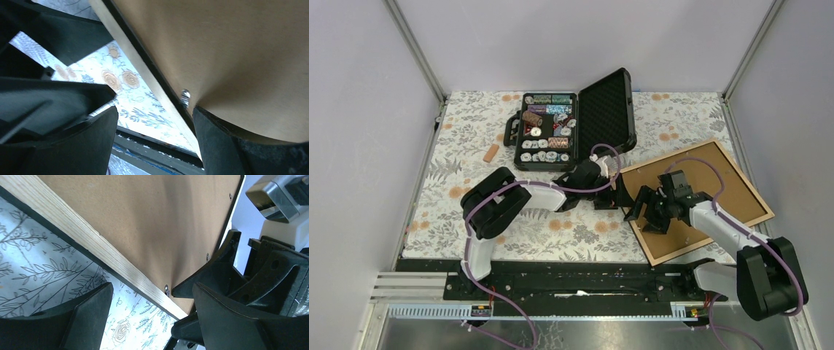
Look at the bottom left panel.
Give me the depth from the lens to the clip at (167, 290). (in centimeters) 22.9 cm or so.
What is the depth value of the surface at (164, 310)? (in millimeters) Somewhere near 239 mm.
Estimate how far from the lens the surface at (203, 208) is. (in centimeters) Approximately 29.1 cm.
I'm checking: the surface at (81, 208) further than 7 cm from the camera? yes
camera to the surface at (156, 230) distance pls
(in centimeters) About 19.2 cm.
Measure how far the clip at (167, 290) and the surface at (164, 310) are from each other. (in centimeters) approx 3.3 cm
